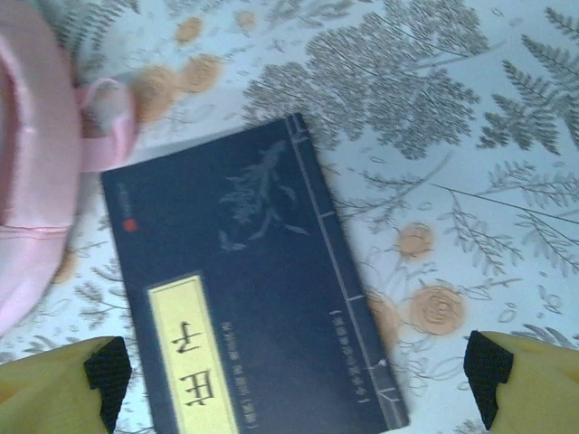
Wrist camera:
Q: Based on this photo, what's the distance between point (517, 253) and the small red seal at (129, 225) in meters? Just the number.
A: 0.218
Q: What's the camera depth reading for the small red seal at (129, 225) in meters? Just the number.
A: 0.210
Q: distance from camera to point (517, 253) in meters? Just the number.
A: 0.185
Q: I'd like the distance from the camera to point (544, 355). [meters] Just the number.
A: 0.074
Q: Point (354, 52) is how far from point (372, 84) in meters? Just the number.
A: 0.026
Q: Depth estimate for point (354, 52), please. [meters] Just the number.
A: 0.226
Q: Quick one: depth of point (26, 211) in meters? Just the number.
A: 0.215
